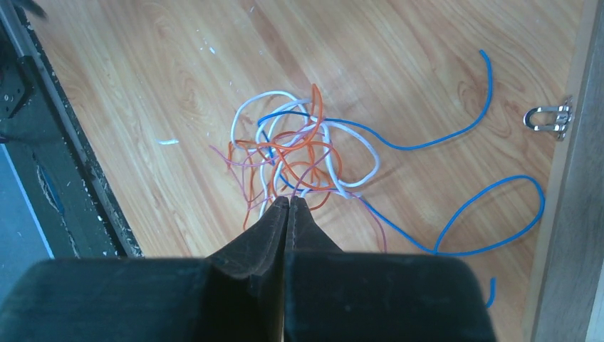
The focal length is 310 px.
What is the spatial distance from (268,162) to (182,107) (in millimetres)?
113

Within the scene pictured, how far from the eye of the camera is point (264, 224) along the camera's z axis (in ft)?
0.345

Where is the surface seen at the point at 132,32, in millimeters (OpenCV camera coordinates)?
(-181, -149, 329)

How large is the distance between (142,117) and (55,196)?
196 millimetres

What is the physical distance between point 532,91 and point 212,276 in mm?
226

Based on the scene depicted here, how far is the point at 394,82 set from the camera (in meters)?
0.222

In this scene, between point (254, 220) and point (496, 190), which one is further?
point (254, 220)

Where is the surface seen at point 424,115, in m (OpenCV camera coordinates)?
(0.089, -0.038, 0.216)

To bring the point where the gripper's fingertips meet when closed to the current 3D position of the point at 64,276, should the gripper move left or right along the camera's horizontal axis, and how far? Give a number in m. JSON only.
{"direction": "left", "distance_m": 0.020}

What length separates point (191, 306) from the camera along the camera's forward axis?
0.033 meters

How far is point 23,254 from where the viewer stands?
452 mm

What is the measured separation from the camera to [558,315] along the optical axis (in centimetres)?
17.3

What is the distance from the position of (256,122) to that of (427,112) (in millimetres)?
141

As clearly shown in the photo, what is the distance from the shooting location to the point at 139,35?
1.068 ft

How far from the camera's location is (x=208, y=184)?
303mm

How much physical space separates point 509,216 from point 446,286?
0.209 meters

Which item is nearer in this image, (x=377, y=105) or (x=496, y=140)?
(x=496, y=140)

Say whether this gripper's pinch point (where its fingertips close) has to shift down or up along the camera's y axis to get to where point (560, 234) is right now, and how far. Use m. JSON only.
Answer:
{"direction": "down", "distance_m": 0.019}

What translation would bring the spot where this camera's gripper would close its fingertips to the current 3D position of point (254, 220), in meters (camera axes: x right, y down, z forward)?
(-0.035, 0.030, 0.134)

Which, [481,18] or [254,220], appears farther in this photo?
[254,220]

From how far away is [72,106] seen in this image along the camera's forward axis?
38.4 centimetres

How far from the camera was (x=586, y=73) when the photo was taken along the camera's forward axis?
161mm

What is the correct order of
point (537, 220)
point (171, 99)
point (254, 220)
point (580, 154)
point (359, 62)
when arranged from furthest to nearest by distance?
point (171, 99) → point (254, 220) → point (359, 62) → point (537, 220) → point (580, 154)

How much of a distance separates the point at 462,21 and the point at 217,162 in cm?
22.9

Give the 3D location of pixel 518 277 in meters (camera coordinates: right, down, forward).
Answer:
(0.145, 0.072, 0.200)

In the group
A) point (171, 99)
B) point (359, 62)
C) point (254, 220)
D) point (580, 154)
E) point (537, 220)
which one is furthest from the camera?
point (171, 99)

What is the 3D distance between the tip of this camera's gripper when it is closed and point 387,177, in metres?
0.110
